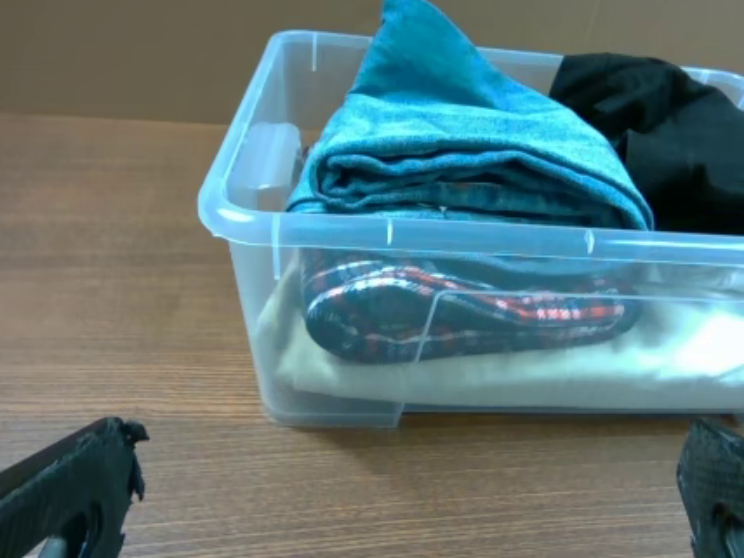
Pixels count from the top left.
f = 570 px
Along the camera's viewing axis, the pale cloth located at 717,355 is 29.0 cm out.
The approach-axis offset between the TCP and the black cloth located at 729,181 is 19.9 cm.
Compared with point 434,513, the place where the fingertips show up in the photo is higher.
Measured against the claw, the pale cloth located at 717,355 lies right.
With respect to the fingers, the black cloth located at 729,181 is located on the right.
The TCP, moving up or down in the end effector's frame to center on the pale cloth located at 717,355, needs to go 10.6 cm down.
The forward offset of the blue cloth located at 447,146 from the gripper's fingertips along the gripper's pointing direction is 18.1 cm.
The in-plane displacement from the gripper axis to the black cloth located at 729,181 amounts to 16.1 cm to the right and 2.3 cm down.
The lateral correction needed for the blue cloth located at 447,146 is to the right.
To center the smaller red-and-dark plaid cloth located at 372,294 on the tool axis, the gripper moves 1.6 cm to the left and 4.8 cm down.
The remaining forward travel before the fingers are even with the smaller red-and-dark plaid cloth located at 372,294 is 13.1 cm.
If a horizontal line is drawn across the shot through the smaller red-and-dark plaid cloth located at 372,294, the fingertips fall below it.
